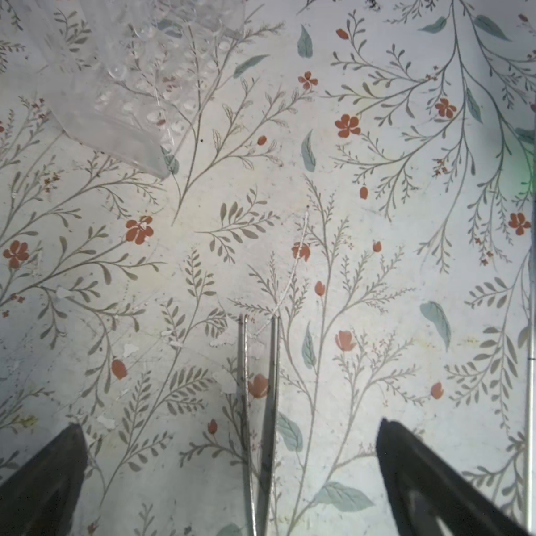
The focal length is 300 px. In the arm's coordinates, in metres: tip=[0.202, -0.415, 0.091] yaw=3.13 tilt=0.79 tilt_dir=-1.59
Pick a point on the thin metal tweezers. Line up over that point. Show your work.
Thin metal tweezers: at (257, 496)
Going straight down, the gripper lands at: (227, 413)
Offset right in the image ≈ 0.015 m
Offset up in the image ≈ -0.037 m
Image right, in the arm's axes = (cos(yaw), sin(yaw)) = (cos(3.13), sin(3.13)) = (-1.000, 0.012)
Image up, in the arm's axes = (-sin(yaw), cos(yaw)) = (-0.012, -1.000)
Move = offset right × image right + offset up × image up = 0.015 × (-1.000, 0.012) + (-0.037) × (-0.012, -1.000) = (-0.015, 0.037) m
Target = tip + move = (0.202, -0.415) + (-0.015, 0.037) = (0.187, -0.378) m
Distance to move = √((-0.015)² + 0.037²) = 0.040 m
Lined up before moving (within 0.02 m)? 0.040 ≥ 0.02, so no
